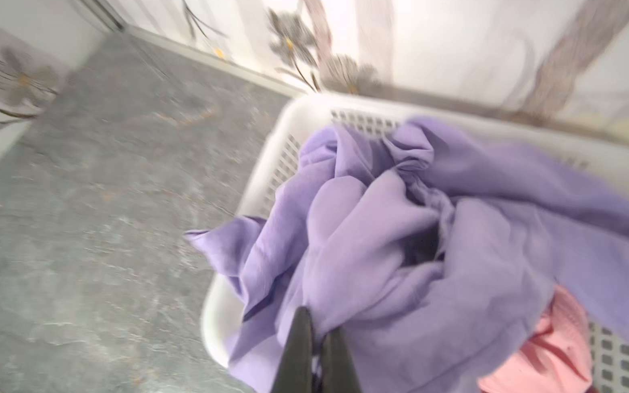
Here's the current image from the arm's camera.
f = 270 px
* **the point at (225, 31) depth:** 42.1 cm
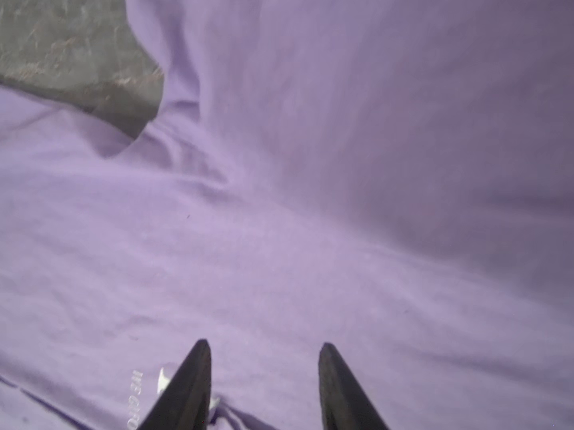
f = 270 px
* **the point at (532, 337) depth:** 12.9 cm
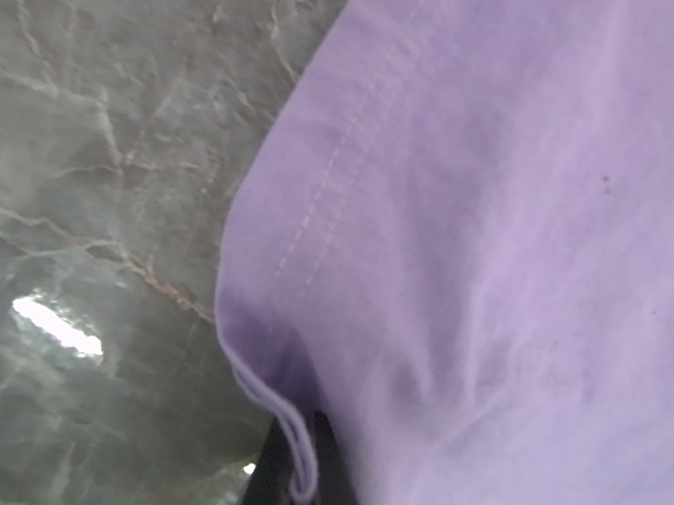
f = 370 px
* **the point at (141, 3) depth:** 6.8 cm
